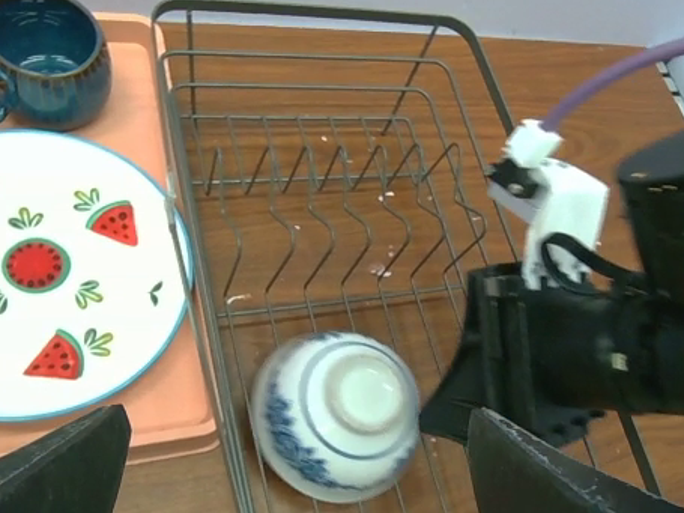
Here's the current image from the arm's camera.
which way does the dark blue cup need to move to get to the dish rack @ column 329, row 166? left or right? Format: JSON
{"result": "right"}
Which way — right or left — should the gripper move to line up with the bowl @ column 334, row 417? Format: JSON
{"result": "right"}
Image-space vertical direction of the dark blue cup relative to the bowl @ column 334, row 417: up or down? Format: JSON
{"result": "up"}
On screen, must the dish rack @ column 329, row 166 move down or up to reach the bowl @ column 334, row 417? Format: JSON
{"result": "down"}
